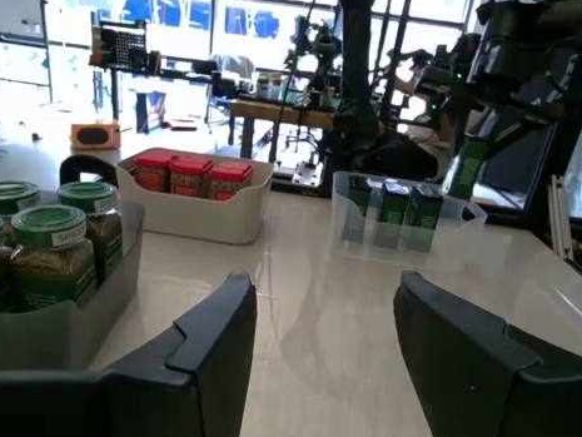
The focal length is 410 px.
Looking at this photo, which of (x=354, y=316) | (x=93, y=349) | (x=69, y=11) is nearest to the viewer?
(x=93, y=349)

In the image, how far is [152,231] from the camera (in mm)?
631

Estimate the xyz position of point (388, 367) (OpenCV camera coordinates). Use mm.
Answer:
(96, 147, 397)

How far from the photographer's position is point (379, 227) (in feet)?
2.060

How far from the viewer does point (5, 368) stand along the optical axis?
267 mm

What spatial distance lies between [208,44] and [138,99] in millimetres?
831

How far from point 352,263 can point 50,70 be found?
4044 millimetres

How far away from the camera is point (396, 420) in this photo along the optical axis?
33.5 cm

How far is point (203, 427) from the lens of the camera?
6.2 cm

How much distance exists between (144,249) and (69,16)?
3970mm

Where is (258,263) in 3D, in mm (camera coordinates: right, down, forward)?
(-47, 65, 586)

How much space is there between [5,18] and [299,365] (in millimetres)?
4423

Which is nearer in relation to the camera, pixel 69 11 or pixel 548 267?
pixel 548 267

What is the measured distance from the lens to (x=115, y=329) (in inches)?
15.55

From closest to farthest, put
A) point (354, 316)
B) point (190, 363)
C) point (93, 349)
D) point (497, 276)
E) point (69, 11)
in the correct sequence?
point (190, 363) < point (93, 349) < point (354, 316) < point (497, 276) < point (69, 11)

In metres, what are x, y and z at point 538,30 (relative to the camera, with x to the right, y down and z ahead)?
(0.305, -0.231, 0.500)

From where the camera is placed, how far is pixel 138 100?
136.48 inches

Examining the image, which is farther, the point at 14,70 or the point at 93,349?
the point at 14,70

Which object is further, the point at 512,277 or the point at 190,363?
the point at 512,277

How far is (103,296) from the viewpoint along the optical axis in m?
0.338

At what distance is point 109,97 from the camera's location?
3.624 meters

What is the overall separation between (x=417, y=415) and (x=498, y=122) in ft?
1.296

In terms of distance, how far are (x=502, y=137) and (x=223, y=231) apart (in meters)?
0.417
